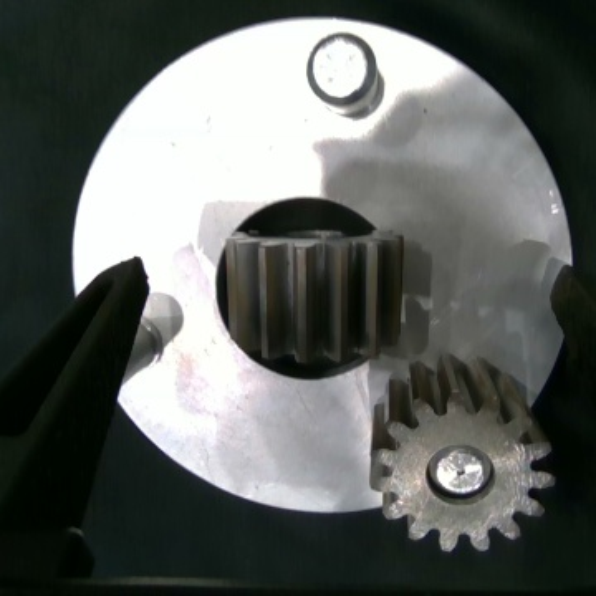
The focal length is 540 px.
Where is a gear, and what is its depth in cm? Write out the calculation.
Location: (457, 437)
Edge pixels: (371, 453), (545, 453)
Size in pixels = 545 - 371 = 174 px
True size ~ 3.7 cm
Depth = focal length * true size / size in pixels = 540 * 3.7 / 174 = 11.5 cm
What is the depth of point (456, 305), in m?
0.14
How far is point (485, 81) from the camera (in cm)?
12.9
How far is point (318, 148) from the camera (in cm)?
13.0
